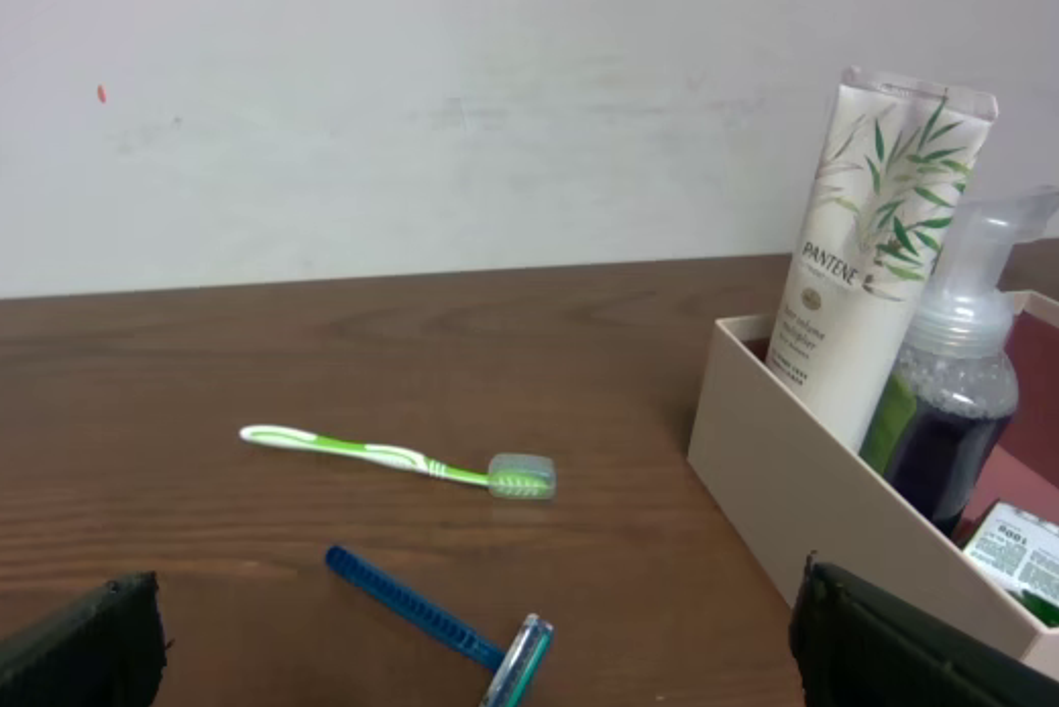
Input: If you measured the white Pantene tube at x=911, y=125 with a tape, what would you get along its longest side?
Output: 12.6 centimeters
